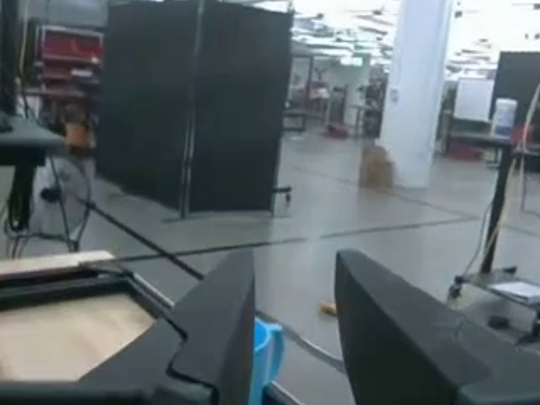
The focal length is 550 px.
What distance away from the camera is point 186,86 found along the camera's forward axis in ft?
13.944

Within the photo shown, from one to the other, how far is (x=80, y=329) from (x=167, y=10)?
4.091 metres

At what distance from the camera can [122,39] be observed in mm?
4826

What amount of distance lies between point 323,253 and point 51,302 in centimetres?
337.4

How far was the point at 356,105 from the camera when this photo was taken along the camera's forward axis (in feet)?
20.457

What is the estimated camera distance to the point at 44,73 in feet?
17.204

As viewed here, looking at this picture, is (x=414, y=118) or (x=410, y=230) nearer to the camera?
(x=410, y=230)

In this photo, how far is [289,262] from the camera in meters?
3.769

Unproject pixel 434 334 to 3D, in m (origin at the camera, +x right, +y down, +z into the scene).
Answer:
(0.021, 0.017, 0.072)

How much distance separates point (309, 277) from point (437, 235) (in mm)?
1767

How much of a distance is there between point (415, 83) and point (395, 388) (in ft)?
19.615

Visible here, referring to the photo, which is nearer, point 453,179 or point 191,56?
point 191,56

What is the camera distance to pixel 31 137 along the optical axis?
1151 mm

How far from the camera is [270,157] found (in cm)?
473.2

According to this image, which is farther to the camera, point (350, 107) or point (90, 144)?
point (350, 107)

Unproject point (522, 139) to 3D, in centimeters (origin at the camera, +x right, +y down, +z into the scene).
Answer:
(136.4, -34.7, 301.3)

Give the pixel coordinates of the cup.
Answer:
(264, 350)

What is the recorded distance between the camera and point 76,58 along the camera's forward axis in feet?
17.297
